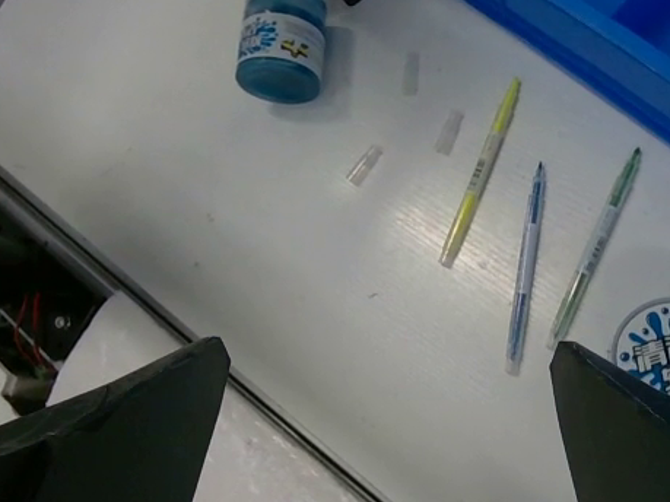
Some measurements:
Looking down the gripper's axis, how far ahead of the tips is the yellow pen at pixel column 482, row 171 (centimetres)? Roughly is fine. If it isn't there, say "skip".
24

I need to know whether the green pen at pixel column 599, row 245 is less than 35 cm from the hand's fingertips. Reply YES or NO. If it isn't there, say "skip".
YES

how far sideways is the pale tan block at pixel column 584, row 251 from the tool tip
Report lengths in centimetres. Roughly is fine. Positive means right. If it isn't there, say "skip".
skip

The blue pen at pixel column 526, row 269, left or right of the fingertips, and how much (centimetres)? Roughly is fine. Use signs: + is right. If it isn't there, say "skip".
8

